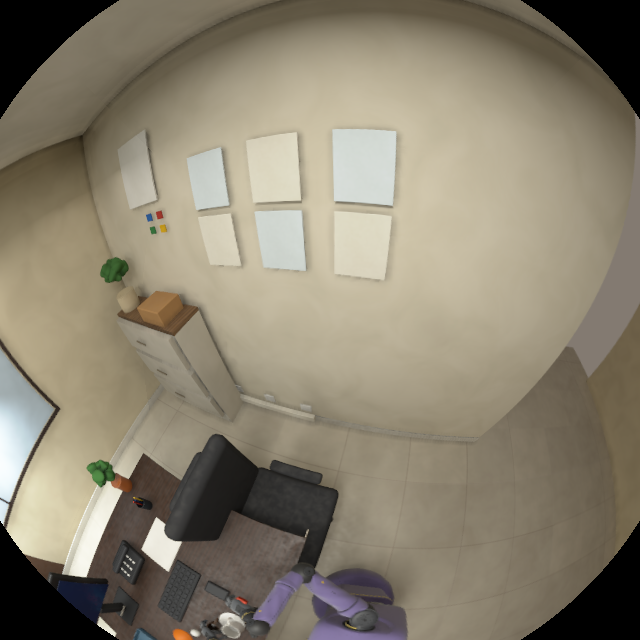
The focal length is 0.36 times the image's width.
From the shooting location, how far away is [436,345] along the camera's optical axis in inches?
42.82

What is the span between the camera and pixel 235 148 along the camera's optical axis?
716 millimetres

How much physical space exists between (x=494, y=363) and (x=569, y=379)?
2.99 meters

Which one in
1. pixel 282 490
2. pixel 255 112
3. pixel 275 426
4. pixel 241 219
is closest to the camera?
pixel 255 112

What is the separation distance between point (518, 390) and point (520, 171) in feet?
4.53

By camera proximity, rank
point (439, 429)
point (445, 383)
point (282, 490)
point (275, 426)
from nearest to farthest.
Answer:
point (282, 490), point (445, 383), point (439, 429), point (275, 426)

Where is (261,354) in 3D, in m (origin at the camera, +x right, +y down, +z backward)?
(-0.415, 0.245, -1.568)

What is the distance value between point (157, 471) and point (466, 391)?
2.07 m

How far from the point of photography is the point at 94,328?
1.32 meters

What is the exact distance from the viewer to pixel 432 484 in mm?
1428

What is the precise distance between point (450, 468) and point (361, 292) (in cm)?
182.7

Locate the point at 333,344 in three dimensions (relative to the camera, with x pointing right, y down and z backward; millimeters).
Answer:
(77, 140, -1293)

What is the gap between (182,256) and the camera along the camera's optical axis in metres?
1.18

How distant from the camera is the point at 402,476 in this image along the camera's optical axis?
1.53m

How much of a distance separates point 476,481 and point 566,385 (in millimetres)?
2313

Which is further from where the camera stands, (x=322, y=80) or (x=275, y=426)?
(x=275, y=426)

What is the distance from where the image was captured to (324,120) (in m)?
0.59

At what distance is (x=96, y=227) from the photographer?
3.806 ft

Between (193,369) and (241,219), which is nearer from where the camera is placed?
(241,219)

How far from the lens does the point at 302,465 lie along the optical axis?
1.68m

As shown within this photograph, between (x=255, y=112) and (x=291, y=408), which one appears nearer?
(x=255, y=112)

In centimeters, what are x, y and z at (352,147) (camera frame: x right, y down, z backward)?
(11.2, -59.3, -62.2)

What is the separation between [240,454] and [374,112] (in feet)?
5.07
